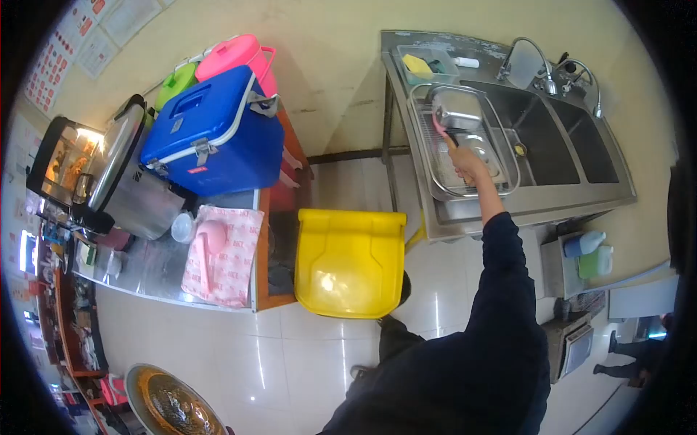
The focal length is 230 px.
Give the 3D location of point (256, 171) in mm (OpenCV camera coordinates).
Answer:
(-215, -111, 517)

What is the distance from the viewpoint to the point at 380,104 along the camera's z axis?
1.030m

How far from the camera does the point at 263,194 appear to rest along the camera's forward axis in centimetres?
63.1

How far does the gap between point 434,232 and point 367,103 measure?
31.73 inches

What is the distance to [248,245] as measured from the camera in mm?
546

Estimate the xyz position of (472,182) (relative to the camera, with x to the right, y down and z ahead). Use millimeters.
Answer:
(255, -65, 389)

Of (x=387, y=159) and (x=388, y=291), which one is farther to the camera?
(x=387, y=159)

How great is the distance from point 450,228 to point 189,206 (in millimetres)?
832

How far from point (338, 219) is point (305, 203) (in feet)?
1.896

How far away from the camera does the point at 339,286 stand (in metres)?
0.737

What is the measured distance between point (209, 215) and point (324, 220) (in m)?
0.403

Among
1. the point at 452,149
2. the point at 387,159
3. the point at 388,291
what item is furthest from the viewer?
the point at 387,159

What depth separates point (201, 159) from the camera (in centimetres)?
35.9

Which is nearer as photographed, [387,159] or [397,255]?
[397,255]

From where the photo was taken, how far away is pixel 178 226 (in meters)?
0.562

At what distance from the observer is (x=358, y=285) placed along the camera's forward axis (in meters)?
0.739

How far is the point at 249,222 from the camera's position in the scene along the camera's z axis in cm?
56.4

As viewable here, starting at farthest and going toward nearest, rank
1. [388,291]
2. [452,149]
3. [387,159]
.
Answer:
[387,159] → [388,291] → [452,149]

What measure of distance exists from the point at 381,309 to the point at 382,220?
31.8cm

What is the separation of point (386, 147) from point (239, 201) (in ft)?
3.102

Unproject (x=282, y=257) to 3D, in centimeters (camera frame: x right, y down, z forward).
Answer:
(-35.1, 23.5, 123.3)

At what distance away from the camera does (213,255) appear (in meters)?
0.556
